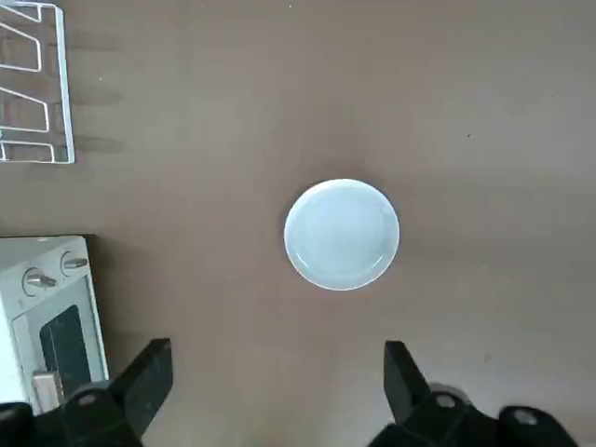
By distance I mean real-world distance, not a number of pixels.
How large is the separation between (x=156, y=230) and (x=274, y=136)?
0.829ft

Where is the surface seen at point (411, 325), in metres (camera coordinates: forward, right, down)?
(0.644, 0.199, 0.173)

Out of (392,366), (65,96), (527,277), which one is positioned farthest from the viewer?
(527,277)

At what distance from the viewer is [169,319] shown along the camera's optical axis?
64.4cm

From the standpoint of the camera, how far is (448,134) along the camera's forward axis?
572 mm

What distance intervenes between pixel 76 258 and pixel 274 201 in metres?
0.319

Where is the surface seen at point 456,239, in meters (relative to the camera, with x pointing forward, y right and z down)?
(0.609, 0.266, 0.019)

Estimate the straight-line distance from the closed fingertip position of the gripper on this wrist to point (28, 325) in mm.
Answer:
457

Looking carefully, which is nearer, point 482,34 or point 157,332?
point 482,34

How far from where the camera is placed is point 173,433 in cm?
69.7

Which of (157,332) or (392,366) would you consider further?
(157,332)

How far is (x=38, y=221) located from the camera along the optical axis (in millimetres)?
607

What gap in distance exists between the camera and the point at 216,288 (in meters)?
0.631

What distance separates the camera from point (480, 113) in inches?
22.21

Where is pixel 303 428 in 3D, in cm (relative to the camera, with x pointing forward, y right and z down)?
(69.3, 0.7, 38.6)

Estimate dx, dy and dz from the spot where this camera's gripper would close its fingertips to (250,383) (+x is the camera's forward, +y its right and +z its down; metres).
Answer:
(0.515, -0.084, 0.238)

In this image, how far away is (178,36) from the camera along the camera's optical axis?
54.4cm

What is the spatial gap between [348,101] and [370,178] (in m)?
0.126

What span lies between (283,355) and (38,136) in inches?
21.63

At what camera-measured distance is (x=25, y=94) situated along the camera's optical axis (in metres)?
0.562

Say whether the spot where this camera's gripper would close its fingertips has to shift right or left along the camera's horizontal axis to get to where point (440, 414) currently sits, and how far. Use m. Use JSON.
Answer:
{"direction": "right", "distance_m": 0.044}

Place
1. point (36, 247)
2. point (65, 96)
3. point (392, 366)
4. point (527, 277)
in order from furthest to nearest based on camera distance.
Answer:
point (527, 277) → point (65, 96) → point (36, 247) → point (392, 366)

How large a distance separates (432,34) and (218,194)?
41.2 centimetres

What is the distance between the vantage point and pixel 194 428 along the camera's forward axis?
2.280 ft

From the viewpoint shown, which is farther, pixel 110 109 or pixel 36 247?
pixel 110 109

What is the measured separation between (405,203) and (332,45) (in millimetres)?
272

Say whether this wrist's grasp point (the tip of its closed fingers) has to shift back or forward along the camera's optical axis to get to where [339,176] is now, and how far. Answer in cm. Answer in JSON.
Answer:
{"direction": "forward", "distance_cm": 43.2}
